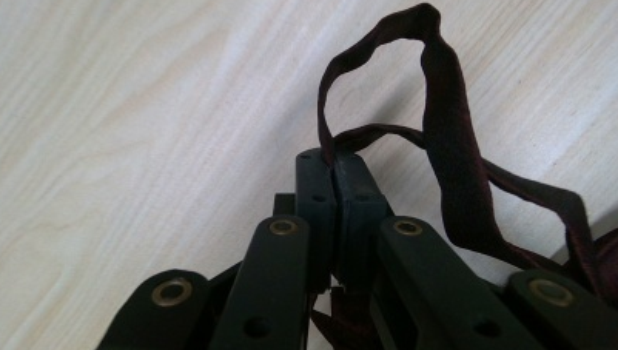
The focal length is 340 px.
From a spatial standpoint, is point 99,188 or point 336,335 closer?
point 336,335

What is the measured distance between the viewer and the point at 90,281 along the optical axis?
14.3 centimetres

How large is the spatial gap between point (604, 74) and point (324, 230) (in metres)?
0.114

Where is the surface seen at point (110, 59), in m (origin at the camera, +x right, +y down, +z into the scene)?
(-0.089, -0.052, 0.148)

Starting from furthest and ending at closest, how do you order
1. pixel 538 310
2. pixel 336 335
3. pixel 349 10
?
pixel 349 10, pixel 336 335, pixel 538 310

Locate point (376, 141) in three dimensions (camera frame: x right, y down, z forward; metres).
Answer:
(0.026, -0.013, 0.127)

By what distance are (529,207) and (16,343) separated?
0.723ft

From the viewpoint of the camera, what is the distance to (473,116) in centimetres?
12.3

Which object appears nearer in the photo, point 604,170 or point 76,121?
point 604,170

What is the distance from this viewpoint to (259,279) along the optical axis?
0.060 meters

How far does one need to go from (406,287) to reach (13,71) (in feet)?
0.644

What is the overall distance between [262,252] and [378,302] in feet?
0.107

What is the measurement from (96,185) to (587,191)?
192 millimetres

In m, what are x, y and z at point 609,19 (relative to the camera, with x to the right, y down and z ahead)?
(0.104, -0.054, 0.118)

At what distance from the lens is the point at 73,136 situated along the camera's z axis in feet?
0.487

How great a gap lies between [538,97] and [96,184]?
0.180 metres

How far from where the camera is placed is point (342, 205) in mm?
86

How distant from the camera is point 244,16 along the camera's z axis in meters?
0.139

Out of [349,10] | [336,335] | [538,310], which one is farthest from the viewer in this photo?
[349,10]

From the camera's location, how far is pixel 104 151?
145mm

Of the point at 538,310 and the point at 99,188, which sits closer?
the point at 538,310

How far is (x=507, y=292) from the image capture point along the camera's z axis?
2.45 inches

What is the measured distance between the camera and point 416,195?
0.408ft
